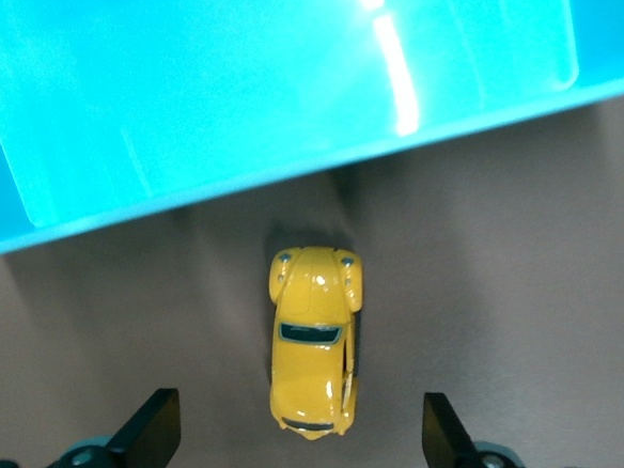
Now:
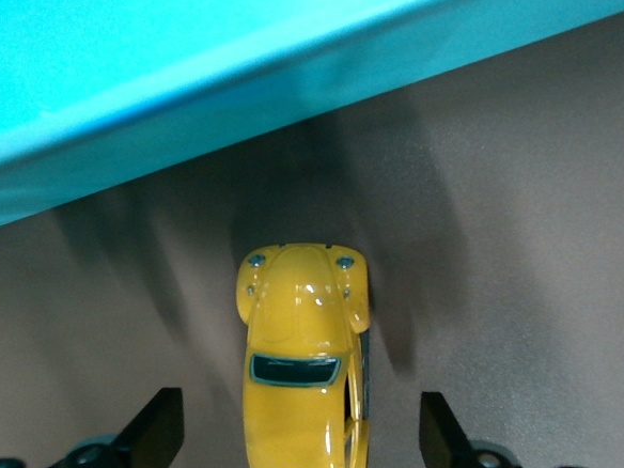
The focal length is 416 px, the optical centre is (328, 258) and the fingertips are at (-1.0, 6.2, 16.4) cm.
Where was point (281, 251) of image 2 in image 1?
[302, 252]
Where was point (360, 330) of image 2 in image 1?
[355, 310]
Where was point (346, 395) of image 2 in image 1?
[344, 353]
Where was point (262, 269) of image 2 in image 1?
[289, 264]
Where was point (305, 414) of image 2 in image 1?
[314, 364]
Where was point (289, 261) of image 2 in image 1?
[308, 258]
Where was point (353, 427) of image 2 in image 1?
[347, 377]
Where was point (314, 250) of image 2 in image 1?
[326, 252]
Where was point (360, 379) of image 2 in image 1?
[354, 344]
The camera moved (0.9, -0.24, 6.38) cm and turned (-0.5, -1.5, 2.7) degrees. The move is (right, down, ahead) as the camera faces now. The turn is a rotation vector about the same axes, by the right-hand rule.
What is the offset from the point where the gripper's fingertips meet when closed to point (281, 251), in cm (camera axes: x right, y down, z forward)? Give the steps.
Same point in image 1: (302, 252)
Lens distortion: small
Without the rotation = (302, 252) rotated by (0.5, 1.5, -2.7) degrees = (313, 249)
Parallax in x = 313 - 281 = 32 px
Pixels from centre = 313 - 328 = -15 px
Depth = (focal length · move right - pixels from centre · move ahead) / parallax = (416 · 0.9 - (-15) · 6.38) / 32 = (374.4 - (-95.7)) / 32 = 470.1 / 32 = 14.7 cm
Right of the camera = (x - centre x) · depth / focal length = (281 - 328) · 14.7 / 416 = -1.7 cm
Down from the camera = (y - centre y) · depth / focal length = (251 - 258) · 14.7 / 416 = -0.2 cm
Offset = (right, down, depth) - fingertips = (-1.7, -0.2, 14.7) - (-1.0, 6.2, 16.4) = (-0.7, -6.4, -1.7) cm
If I closed now, would that point be between the fingertips? no
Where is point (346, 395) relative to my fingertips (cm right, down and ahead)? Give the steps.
Same point in image 1: (344, 353)
Lens distortion: small
Without the rotation = (344, 353) rotated by (0.5, 1.5, -2.7) degrees = (359, 348)
Parallax in y = 348 - 395 = -47 px
Pixels from centre = 348 - 258 = 90 px
Depth = (focal length · move down - pixels from centre · move ahead) / parallax = (416 · (-0.24) - 90 · 6.38) / (-47) = (-99.84 - 574.2) / (-47) = -674.04 / (-47) = 14.3 cm
Right of the camera = (x - centre x) · depth / focal length = (346 - 328) · 14.3 / 416 = 0.6 cm
Down from the camera = (y - centre y) · depth / focal length = (395 - 258) · 14.3 / 416 = 4.7 cm
Offset = (right, down, depth) - fingertips = (0.6, 4.7, 14.3) - (-1.0, 6.2, 16.4) = (1.6, -1.5, -2.1) cm
If I closed now, would that point be between the fingertips? maybe
